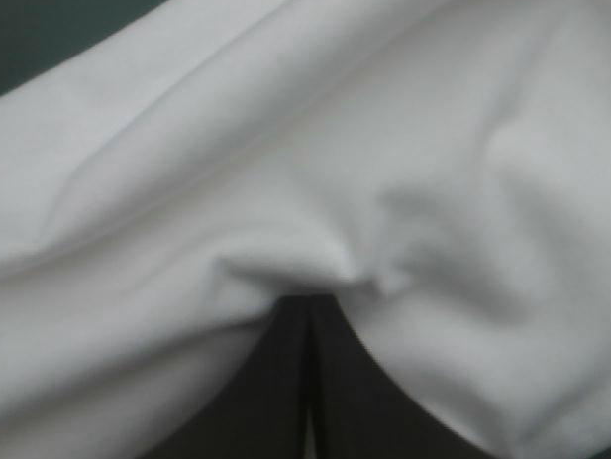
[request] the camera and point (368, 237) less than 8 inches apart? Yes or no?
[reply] yes
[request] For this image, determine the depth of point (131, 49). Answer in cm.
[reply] 11.7 centimetres
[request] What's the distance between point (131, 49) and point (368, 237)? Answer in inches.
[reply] 2.9 inches
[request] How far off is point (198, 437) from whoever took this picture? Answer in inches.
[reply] 2.6 inches
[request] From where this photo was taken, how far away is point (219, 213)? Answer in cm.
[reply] 11.5 centimetres
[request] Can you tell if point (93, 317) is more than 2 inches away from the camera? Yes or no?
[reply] yes
